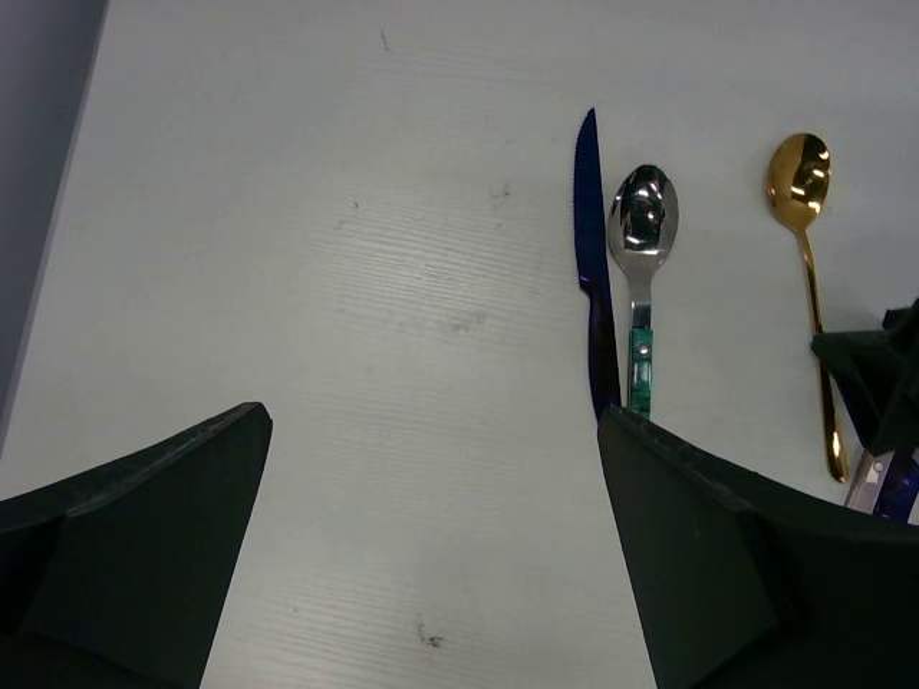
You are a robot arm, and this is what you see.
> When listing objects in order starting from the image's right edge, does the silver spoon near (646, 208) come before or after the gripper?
Before
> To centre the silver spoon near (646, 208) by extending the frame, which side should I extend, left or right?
Right
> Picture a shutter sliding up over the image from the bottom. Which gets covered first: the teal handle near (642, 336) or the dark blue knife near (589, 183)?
The teal handle
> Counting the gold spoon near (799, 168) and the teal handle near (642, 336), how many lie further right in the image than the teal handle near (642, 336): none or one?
One
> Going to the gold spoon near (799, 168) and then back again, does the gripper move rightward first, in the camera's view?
Yes
